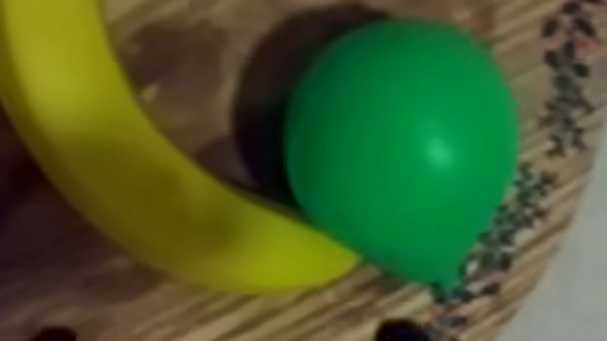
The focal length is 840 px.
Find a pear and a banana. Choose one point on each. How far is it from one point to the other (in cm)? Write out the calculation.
Pear: at (405, 141), depth ≈ 20.9 cm
Banana: at (72, 87), depth ≈ 20.9 cm
Offset across the image ≈ 8.6 cm
Depth offset = 20.9 - 20.9 = 0.0 cm
Straight-line distance = √(offset across the image² + depth offset²) = √(8.6² + 0.0²) = 8.6 cm
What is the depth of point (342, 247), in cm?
25.1
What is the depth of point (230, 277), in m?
0.23
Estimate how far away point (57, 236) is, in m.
0.26
